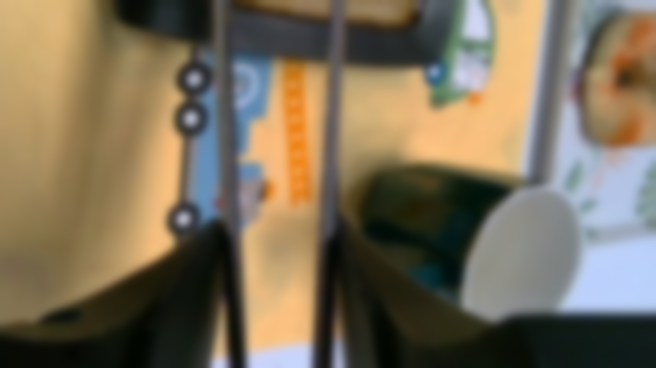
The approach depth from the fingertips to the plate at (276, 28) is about 0.135 m.
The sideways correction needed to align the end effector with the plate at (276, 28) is 0.007 m to the left.
